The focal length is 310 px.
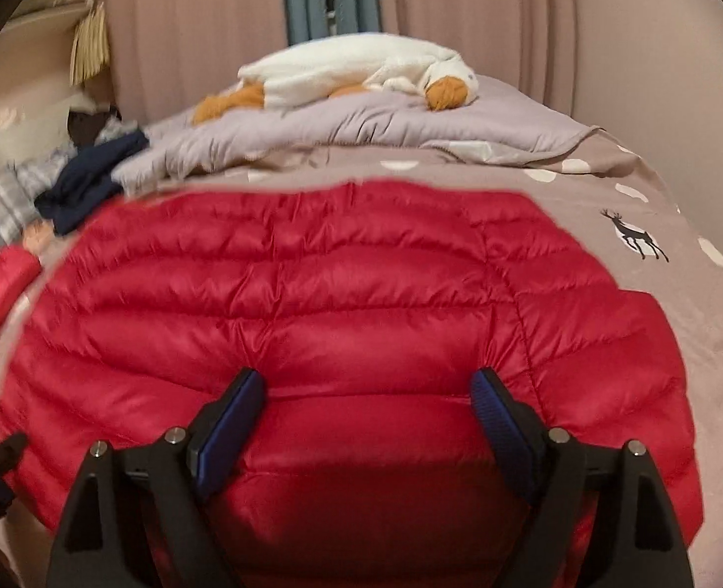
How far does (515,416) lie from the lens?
0.07 metres

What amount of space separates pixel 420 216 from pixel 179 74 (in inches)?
57.31

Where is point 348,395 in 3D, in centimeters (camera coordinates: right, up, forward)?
(-0.5, -3.7, 10.6)

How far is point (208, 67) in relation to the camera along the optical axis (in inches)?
35.13

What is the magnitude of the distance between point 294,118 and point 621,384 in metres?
0.47

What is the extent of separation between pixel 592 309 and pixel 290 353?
134mm

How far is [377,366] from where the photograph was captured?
0.10m

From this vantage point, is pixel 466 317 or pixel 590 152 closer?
pixel 466 317

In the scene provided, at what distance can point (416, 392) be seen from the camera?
0.11 m

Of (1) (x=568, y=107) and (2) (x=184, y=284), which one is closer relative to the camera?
(2) (x=184, y=284)

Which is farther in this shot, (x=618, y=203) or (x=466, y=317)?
(x=618, y=203)

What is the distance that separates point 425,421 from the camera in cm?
9.5

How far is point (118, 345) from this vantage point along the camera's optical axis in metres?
0.11

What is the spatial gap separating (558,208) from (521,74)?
1.07 metres

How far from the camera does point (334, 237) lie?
0.14 m

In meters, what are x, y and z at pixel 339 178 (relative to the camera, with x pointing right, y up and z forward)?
(-0.027, 0.138, 0.343)

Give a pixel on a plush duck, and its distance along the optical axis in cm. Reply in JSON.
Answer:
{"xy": [350, 76], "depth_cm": 49.4}

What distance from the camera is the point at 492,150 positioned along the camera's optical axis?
361mm
